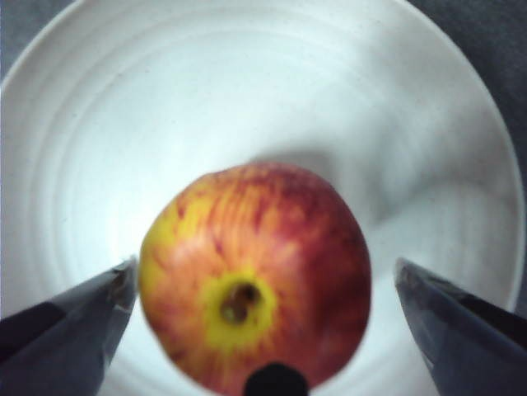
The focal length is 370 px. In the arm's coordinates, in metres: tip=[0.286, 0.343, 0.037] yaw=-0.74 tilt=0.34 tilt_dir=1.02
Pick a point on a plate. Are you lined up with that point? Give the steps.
Plate: pixel (123, 124)
Going straight down, the gripper lands at: (269, 268)
Gap right in the picture ≈ -0.065 m
Gap up in the picture ≈ 0.055 m
Picture right, in the arm's axes = (cos(yaw), sin(yaw)) = (cos(-0.74), sin(-0.74)) = (0.738, -0.674)
Picture up, in the arm's axes = (-sin(yaw), cos(yaw)) = (0.674, 0.738)
Move = gap right × picture right + gap up × picture up = -0.065 × (0.738, -0.674) + 0.055 × (0.674, 0.738) = (-0.011, 0.084) m
New position = tip + move = (0.286, 0.343) + (-0.011, 0.084) = (0.275, 0.427) m
Distance to move = √((-0.011)² + 0.084²) = 0.085 m
Lined up (within 0.02 m)? 0.085 ≥ 0.02, so no
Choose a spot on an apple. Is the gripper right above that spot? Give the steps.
Apple: pixel (254, 313)
Going straight down, the gripper lands at: (269, 268)
Gap right in the picture ≈ -0.002 m
Gap up in the picture ≈ -0.003 m
Picture right, in the arm's axes = (cos(yaw), sin(yaw)) = (cos(-0.74), sin(-0.74)) = (0.738, -0.674)
Picture up, in the arm's axes = (-sin(yaw), cos(yaw)) = (0.674, 0.738)
Move = gap right × picture right + gap up × picture up = -0.002 × (0.738, -0.674) + (-0.003) × (0.674, 0.738) = (-0.003, -0.001) m
New position = tip + move = (0.286, 0.343) + (-0.003, -0.001) = (0.283, 0.342) m
Distance to move = √((-0.003)² + (-0.001)²) = 0.003 m
Lined up (within 0.02 m)? 0.003 < 0.02, so yes
